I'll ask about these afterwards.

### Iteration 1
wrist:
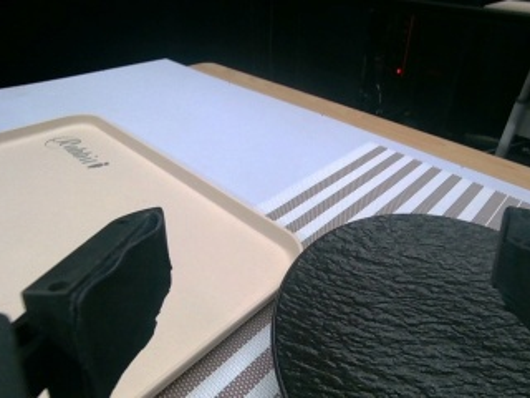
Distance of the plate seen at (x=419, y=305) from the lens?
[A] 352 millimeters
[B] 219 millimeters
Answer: [B]
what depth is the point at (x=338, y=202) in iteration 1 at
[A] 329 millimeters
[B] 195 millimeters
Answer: [A]

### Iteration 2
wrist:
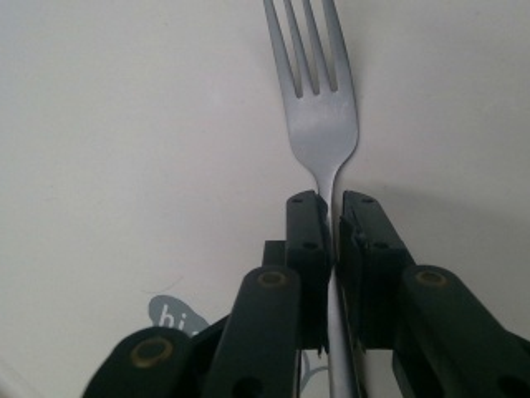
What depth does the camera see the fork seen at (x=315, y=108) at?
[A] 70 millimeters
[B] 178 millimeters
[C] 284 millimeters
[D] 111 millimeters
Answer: [D]
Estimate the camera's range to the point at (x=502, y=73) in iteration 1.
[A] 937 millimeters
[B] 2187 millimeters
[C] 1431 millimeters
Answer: [C]
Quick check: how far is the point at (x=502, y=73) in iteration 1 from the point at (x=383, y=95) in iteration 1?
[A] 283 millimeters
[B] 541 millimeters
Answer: [B]
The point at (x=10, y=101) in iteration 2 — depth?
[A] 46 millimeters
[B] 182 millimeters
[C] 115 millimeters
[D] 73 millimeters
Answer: [B]
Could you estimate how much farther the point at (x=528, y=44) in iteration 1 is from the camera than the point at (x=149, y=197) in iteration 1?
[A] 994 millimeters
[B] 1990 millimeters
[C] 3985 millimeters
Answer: [A]
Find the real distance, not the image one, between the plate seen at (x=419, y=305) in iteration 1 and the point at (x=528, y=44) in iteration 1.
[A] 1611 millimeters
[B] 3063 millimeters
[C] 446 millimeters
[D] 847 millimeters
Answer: [A]
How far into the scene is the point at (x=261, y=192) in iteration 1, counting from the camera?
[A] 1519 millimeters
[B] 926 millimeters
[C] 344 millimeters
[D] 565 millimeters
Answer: [C]
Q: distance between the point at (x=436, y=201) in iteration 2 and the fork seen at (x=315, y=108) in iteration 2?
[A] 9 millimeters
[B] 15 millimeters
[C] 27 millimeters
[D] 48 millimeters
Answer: [D]
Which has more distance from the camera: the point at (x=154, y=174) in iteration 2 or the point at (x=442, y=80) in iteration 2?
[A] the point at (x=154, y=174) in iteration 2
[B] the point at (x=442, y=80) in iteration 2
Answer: [A]
